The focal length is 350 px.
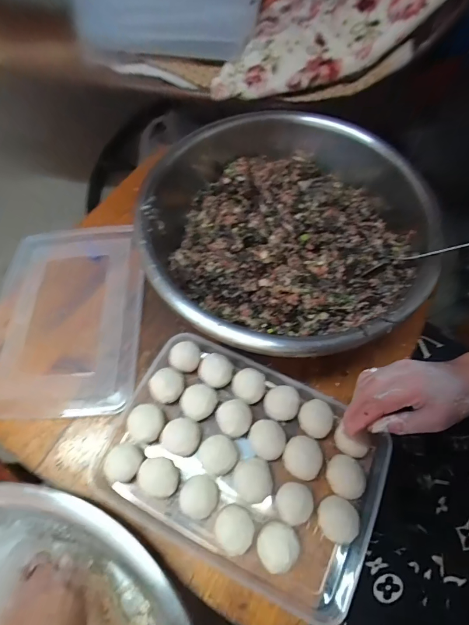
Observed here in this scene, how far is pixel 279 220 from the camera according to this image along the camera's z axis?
0.496 meters

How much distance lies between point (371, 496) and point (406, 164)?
0.427 meters

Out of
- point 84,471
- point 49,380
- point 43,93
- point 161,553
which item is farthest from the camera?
point 43,93

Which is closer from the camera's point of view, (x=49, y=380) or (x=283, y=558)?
(x=283, y=558)

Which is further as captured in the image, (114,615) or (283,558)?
(114,615)

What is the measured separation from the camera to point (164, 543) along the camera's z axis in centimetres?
38.9

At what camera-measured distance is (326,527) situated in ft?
1.245

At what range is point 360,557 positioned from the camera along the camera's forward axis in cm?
36.8

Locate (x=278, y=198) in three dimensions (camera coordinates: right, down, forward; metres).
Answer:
(0.063, -0.164, 0.501)

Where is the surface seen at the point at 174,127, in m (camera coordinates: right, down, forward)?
(-0.211, -0.653, 1.232)

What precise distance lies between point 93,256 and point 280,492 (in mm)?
439

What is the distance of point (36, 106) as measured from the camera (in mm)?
1263

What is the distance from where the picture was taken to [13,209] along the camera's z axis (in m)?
1.408

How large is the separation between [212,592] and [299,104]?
2.473ft

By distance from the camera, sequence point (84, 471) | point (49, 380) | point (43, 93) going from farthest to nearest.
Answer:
point (43, 93), point (49, 380), point (84, 471)

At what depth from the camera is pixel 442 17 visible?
512 mm

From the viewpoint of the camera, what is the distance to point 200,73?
2.252 feet

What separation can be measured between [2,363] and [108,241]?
235mm

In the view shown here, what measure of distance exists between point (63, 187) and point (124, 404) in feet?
3.941

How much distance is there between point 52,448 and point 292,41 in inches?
29.92

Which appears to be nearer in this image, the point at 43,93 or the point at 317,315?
the point at 317,315

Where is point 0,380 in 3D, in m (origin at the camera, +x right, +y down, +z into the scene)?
(-0.310, 0.090, 0.463)

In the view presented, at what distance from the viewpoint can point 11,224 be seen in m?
1.446
